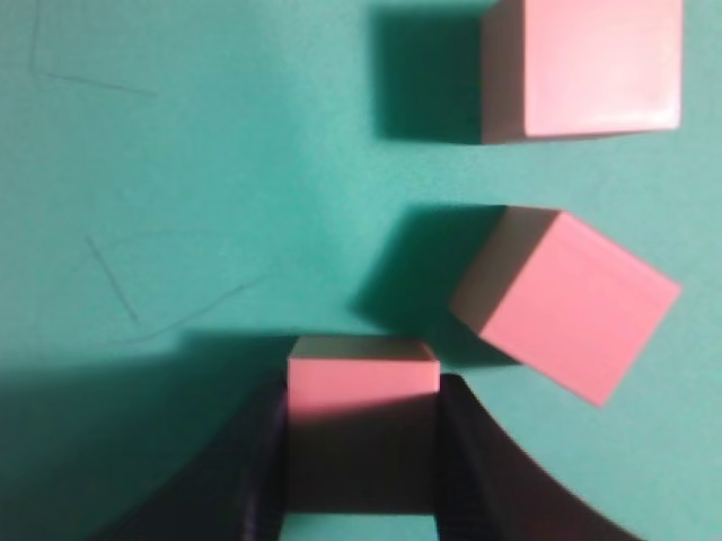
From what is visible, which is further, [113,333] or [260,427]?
[113,333]

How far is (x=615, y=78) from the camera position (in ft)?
0.343

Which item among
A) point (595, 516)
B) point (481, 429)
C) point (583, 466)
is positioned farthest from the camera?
point (583, 466)

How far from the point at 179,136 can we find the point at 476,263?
0.076 metres

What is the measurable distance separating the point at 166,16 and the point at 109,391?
88 mm

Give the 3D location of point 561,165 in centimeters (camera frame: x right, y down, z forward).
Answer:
(4.8, -2.1, 13.6)

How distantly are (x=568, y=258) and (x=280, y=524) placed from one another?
0.076 meters

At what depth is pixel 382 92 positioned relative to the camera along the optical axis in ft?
0.427

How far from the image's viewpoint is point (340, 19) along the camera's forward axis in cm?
12.8

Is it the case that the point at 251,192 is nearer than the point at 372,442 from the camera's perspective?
No

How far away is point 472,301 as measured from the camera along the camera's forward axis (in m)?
0.123

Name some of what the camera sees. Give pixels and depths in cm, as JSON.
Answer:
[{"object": "skewed neighbour", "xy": [564, 302], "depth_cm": 11.0}, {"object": "held cube", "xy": [361, 378], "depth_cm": 10.7}]

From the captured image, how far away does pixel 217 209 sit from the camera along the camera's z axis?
0.130 m

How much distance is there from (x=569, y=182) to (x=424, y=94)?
1.64 inches

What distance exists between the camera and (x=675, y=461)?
151 millimetres

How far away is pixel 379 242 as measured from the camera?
0.440ft

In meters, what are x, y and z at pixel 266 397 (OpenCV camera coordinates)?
(-0.018, 0.027, 0.103)

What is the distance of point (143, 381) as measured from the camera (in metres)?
0.134
